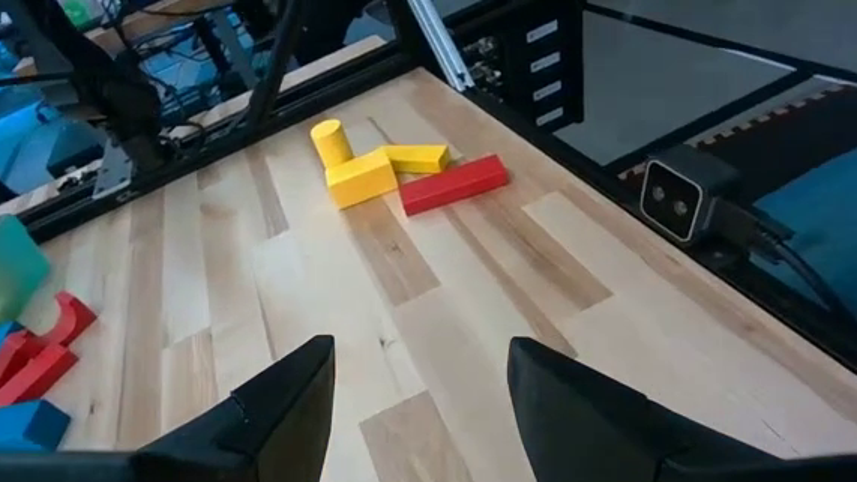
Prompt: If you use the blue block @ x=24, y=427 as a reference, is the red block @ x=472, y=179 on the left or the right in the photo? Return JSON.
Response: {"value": "right"}

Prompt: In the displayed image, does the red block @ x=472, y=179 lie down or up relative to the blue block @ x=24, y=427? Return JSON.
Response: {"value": "up"}

